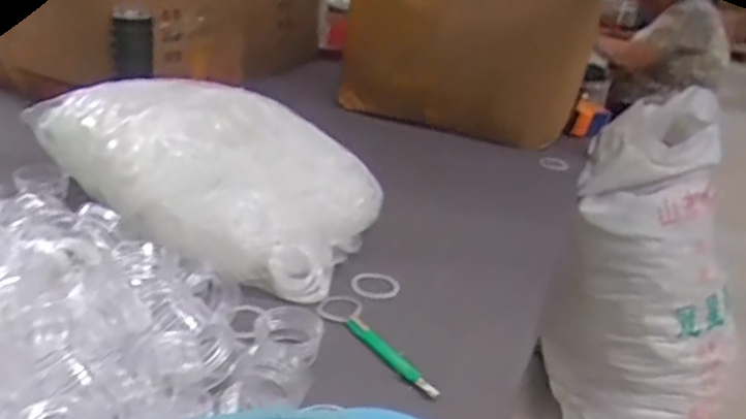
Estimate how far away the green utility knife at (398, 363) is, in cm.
71.1
